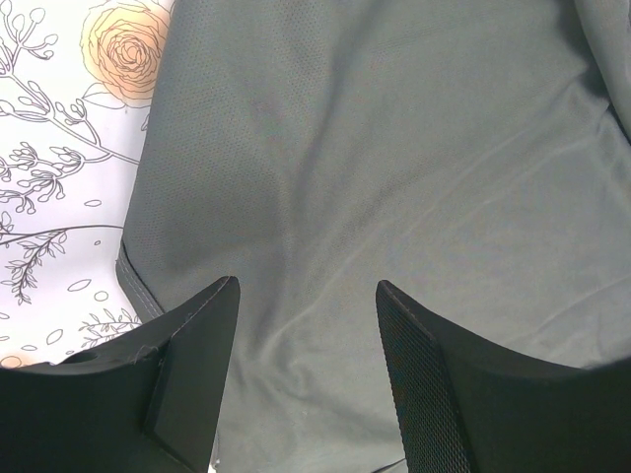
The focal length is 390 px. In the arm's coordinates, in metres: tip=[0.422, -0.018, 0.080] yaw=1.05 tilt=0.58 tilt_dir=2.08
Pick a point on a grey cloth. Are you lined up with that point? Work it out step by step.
Grey cloth: at (432, 147)
Going straight down, the gripper lands at: (267, 231)
Error right in the image ≈ 0.096 m
Error up in the image ≈ 0.039 m
Image right, in the arm's axes = (cos(yaw), sin(yaw)) = (cos(1.05), sin(1.05)) = (0.498, 0.867)
Image up, in the arm's axes = (-sin(yaw), cos(yaw)) = (-0.867, 0.498)
Move = error right * image right + error up * image up = 0.096 * (0.498, 0.867) + 0.039 * (-0.867, 0.498) = (0.014, 0.103) m
Goal = tip + move = (0.422, -0.018) + (0.014, 0.103) = (0.436, 0.085) m
Length of the move = sqrt(0.014^2 + 0.103^2) = 0.104 m
Lined up (within 0.02 m)? 0.104 >= 0.02, so no
